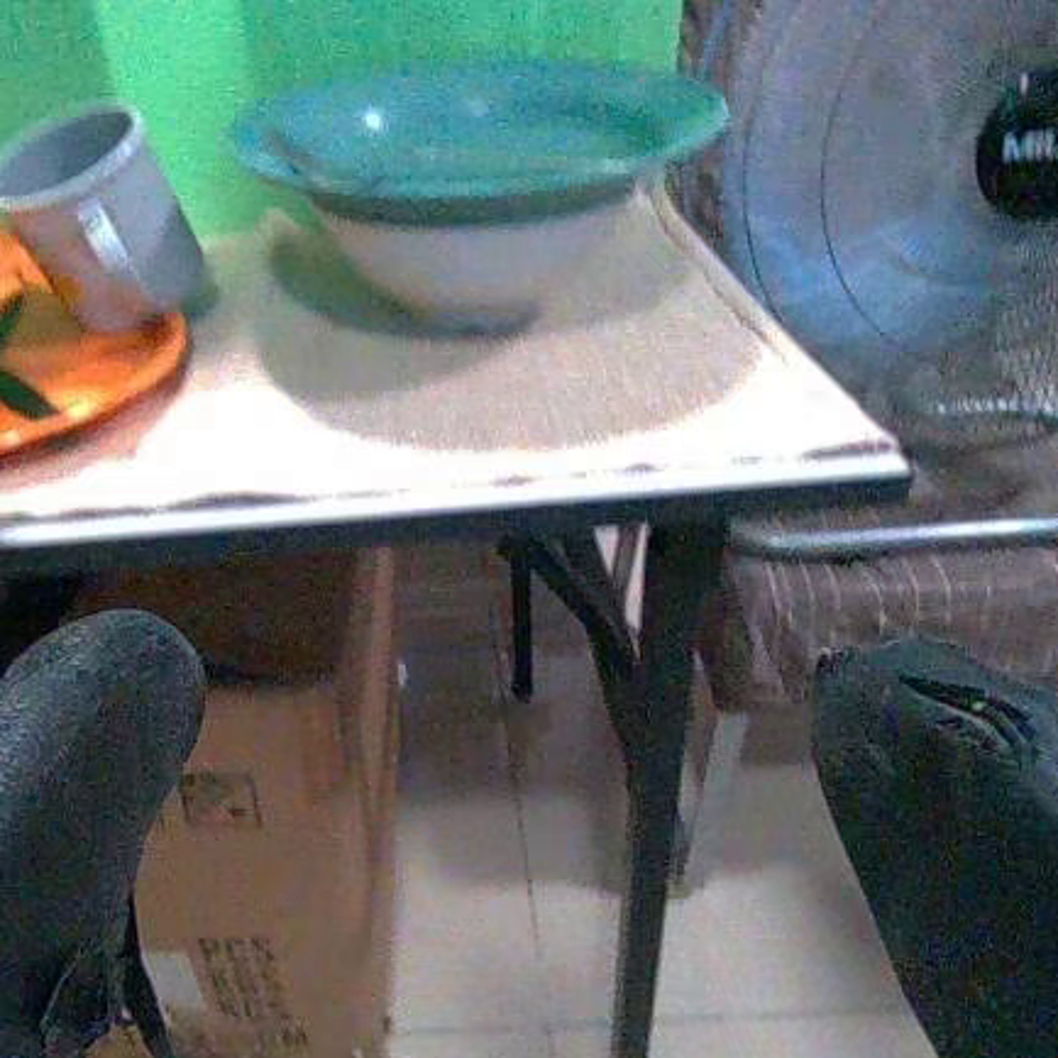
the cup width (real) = 6.7 cm.
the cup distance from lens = 39.8 cm.
